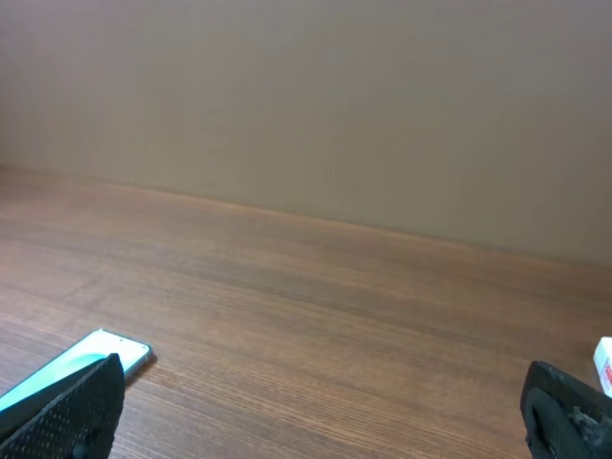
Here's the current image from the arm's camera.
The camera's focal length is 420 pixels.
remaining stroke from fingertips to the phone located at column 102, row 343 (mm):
219
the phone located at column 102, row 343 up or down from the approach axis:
down
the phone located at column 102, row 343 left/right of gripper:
left
